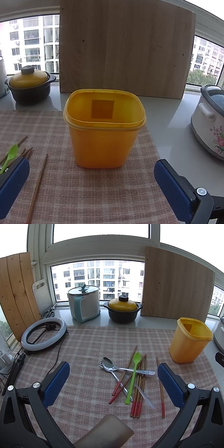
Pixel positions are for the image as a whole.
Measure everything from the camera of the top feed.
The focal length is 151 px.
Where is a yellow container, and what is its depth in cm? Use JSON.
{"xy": [104, 129], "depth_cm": 23.1}
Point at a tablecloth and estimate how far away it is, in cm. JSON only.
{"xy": [89, 201], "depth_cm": 26.0}
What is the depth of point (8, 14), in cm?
45.4
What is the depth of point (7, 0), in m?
0.408
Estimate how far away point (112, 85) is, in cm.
58.7
